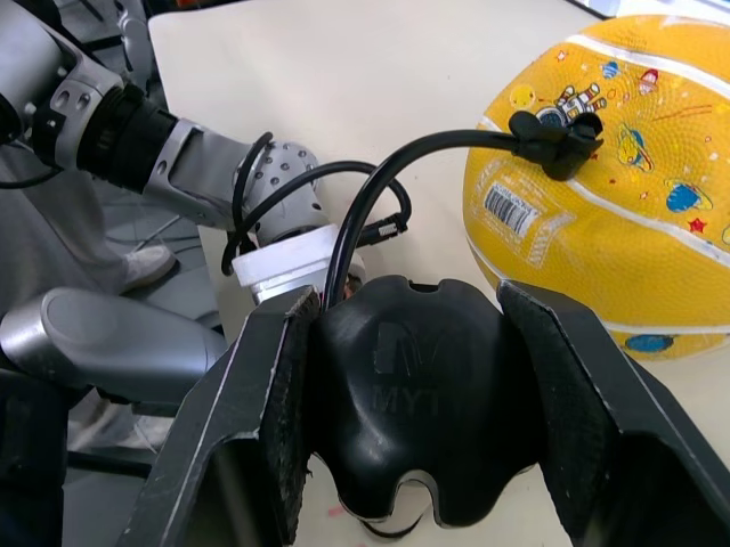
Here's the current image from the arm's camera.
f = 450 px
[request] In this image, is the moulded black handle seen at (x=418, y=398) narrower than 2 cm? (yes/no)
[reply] No.
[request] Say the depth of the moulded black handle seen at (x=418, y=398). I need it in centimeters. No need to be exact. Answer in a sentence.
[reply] Measured from the camera, the moulded black handle seen at (x=418, y=398) is 7 cm away.
